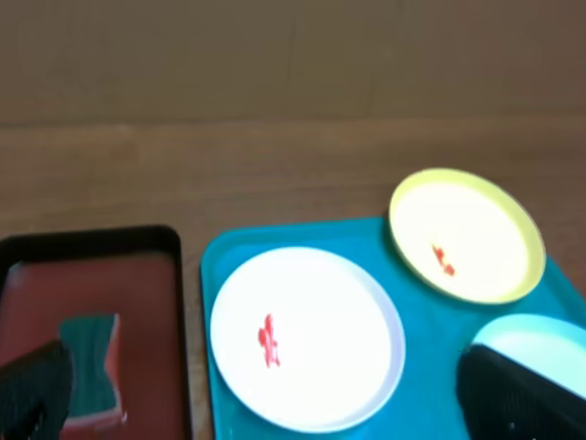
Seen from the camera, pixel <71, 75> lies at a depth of 517 millimeters.
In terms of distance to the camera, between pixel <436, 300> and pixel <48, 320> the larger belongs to pixel <436, 300>.
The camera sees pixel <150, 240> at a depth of 417 millimeters.
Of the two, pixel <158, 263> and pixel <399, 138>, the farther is pixel <399, 138>.
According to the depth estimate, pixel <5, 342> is 344 millimeters from the camera.
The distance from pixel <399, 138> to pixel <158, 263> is 428 millimeters.
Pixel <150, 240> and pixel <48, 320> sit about 123 millimeters from each other.
